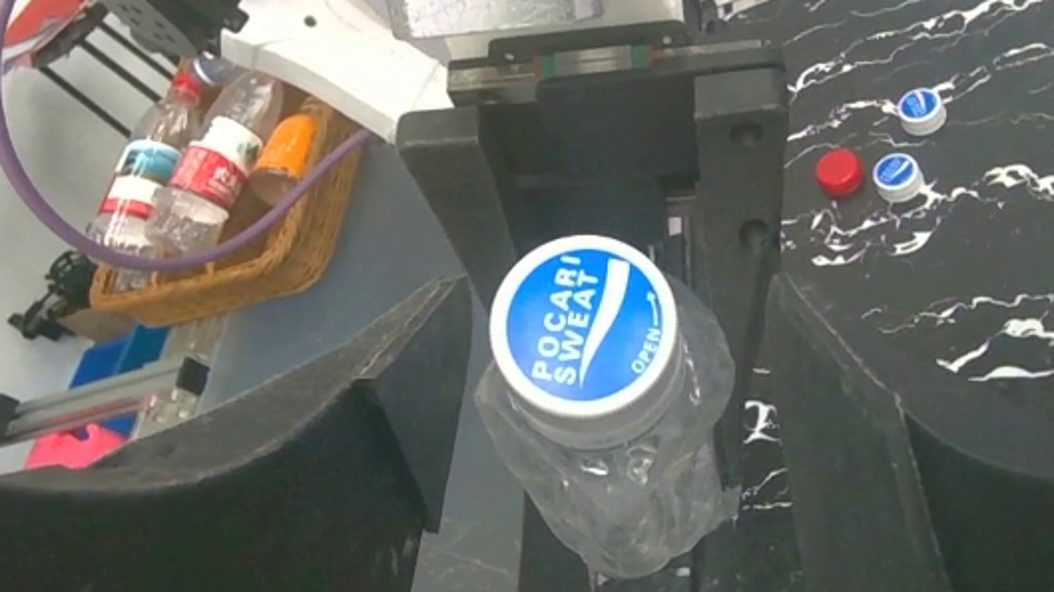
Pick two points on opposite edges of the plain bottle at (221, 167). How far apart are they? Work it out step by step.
Real size ~ 6.0 cm
Edges: (188, 149), (246, 180)
Size in the image = sqrt((246 - 188)**2 + (180 - 149)**2) = 66 px
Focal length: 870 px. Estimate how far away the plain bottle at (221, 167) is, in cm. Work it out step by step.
Depth = focal length * real size / size in the image = 870 * 6.0 / 66 = 79.1 cm
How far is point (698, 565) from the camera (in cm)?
50.6
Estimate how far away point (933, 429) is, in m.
0.077
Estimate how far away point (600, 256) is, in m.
0.137
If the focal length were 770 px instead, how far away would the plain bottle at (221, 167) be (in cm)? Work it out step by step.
Depth = focal length * real size / size in the image = 770 * 6.0 / 66 = 70.0 cm
